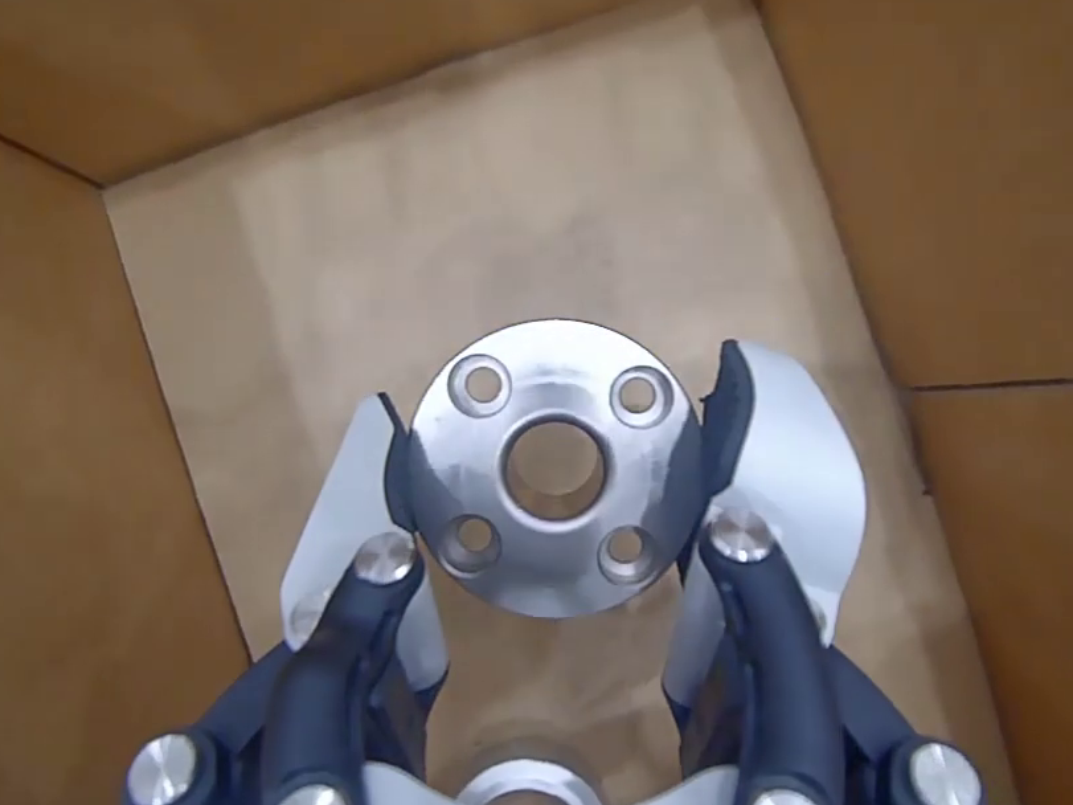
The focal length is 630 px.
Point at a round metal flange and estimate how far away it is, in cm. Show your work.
Pixel: (576, 550)
Edges: (549, 321), (561, 618)
Apparent size = sqrt((561 - 549)^2 + (618 - 321)^2) = 297 px
Physical size ≈ 5.4 cm
Depth = focal length * physical size / apparent size = 630 * 5.4 / 297 = 11.5 cm
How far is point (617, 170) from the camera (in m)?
0.19
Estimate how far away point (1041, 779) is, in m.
0.17
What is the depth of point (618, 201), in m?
0.19
